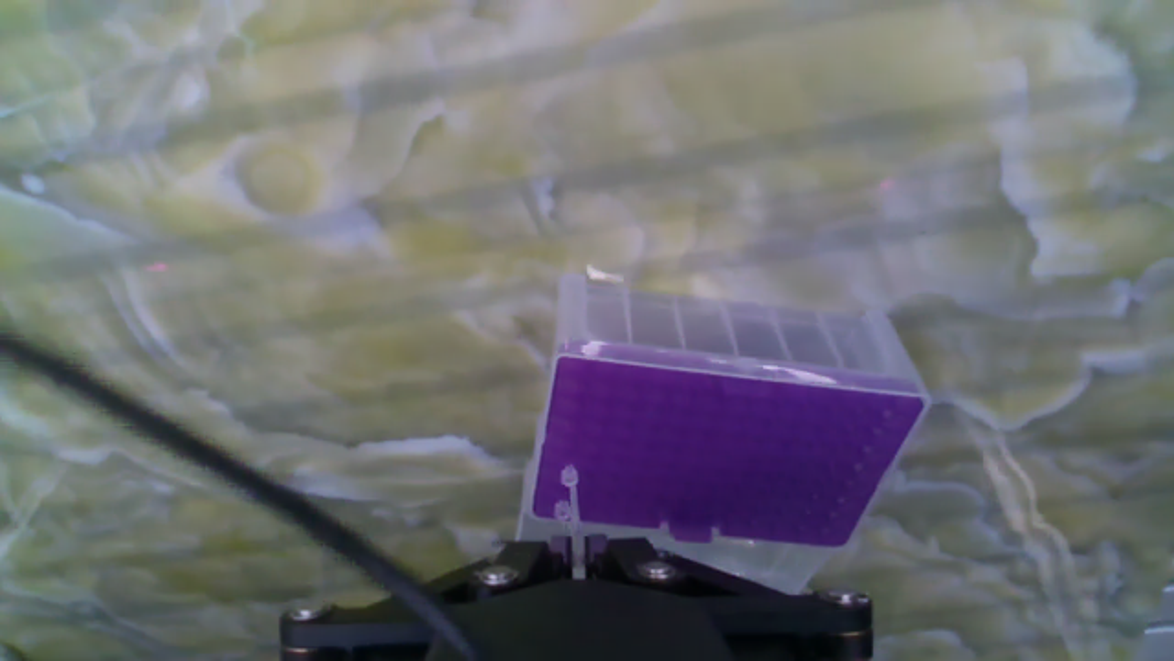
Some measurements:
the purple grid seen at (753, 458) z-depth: 0.285 m
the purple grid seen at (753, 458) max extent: 0.117 m
